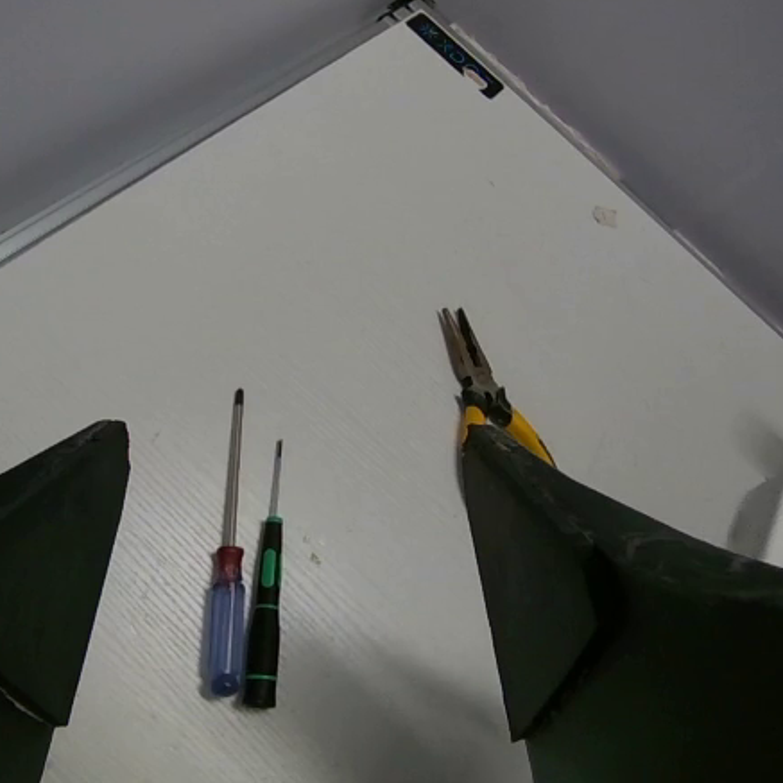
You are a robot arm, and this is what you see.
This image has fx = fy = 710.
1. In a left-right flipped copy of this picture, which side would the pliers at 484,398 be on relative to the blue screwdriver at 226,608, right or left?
Left
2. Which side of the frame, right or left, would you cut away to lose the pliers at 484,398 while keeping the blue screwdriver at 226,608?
Right
